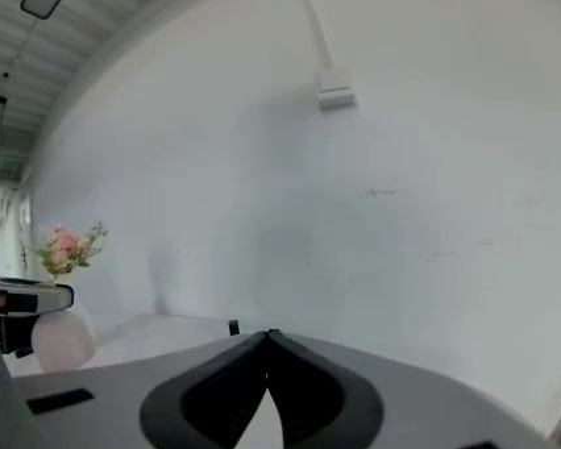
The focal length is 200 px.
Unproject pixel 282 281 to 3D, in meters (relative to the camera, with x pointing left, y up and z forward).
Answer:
(-0.005, -0.139, 0.475)

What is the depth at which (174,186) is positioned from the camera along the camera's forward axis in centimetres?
57.4

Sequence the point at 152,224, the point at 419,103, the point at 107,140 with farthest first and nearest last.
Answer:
the point at 107,140 > the point at 152,224 > the point at 419,103

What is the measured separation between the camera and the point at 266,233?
487 millimetres

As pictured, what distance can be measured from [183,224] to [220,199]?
0.152 m

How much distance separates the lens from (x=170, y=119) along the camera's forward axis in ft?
1.909

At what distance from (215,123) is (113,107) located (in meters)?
0.685

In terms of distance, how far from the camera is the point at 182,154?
0.564m

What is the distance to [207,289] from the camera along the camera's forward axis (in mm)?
540

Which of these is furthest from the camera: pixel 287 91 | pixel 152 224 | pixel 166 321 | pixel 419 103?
pixel 152 224

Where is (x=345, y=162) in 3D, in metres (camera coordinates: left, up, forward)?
(-0.148, 0.140, 0.432)

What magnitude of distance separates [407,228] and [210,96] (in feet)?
2.128

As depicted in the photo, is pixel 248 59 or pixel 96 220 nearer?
pixel 248 59

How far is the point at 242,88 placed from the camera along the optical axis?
1.648 ft

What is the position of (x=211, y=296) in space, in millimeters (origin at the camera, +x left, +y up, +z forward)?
(200, -210, 536)

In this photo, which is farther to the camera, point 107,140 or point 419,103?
point 107,140

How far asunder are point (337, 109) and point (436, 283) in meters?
0.459

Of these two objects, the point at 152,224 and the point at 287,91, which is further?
the point at 152,224

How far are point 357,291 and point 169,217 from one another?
579mm

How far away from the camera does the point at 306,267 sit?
45.8 cm

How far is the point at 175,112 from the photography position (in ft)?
1.886

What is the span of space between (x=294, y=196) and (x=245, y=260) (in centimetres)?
20.3

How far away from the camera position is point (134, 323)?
19.30 inches
